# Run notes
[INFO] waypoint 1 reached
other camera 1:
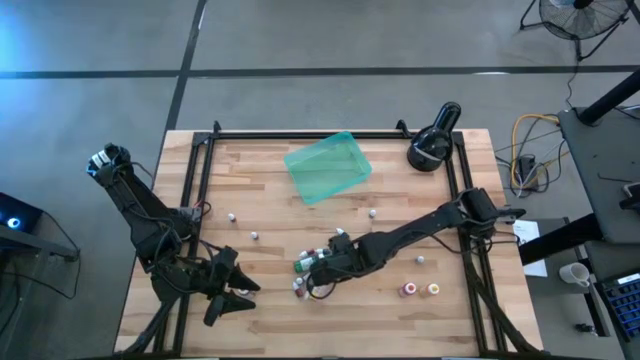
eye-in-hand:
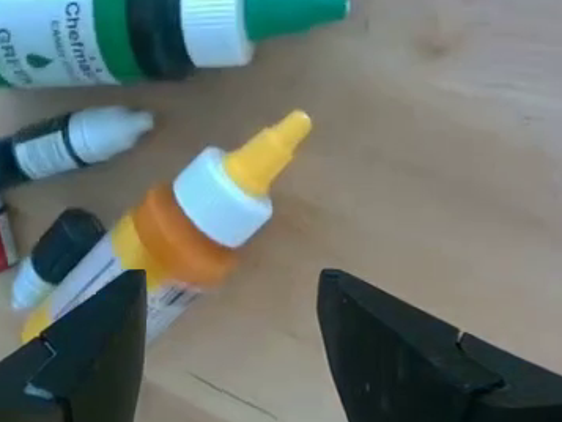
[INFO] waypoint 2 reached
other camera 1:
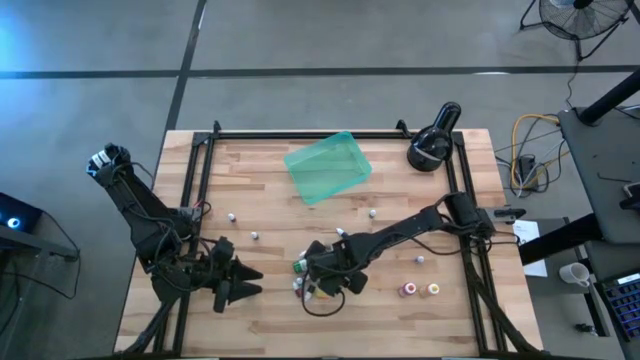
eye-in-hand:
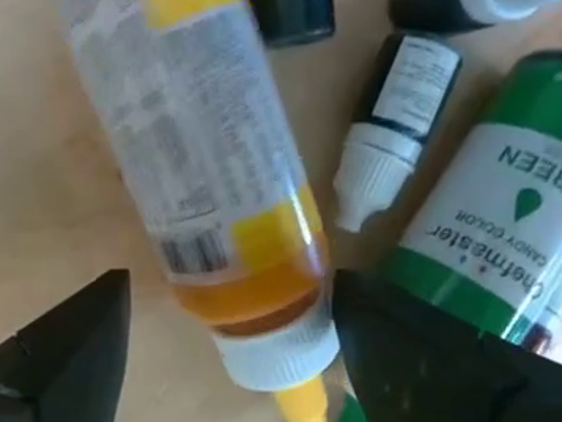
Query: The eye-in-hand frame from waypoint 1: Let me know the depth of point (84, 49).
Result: About 12.9 cm from the camera.
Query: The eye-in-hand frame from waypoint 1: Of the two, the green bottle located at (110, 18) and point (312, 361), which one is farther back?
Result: I'd go with point (312, 361).
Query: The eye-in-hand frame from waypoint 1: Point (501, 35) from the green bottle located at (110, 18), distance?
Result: About 10.0 cm, straight-line.
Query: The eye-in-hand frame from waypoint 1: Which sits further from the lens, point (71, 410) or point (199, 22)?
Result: It's point (199, 22).
